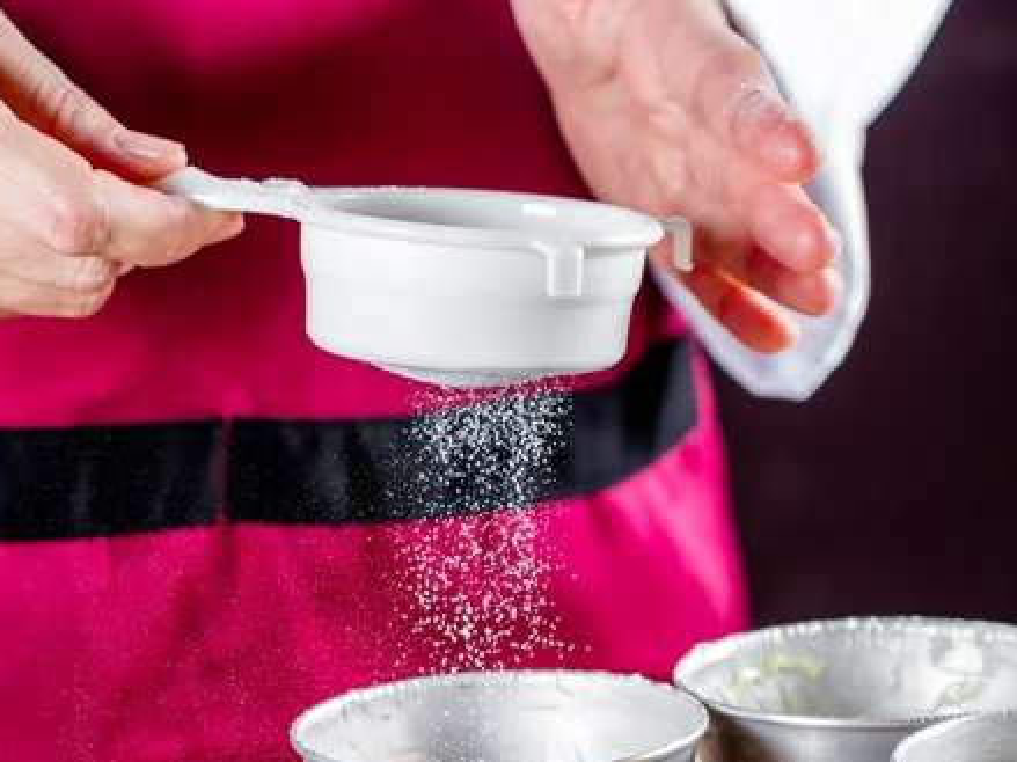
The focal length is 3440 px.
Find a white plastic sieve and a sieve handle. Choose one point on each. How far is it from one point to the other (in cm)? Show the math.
White plastic sieve: at (459, 274), depth ≈ 81.6 cm
Sieve handle: at (237, 193), depth ≈ 84.7 cm
Offset in the image plane ≈ 5.9 cm
Depth offset = 84.7 − 81.6 = 3.1 cm
Straight-line distance = √(offset in the image plane² + depth offset²) = √(5.9² + 3.1²) = 6.7 cm
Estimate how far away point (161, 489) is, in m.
0.996
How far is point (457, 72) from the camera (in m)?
1.019
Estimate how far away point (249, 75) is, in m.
0.993
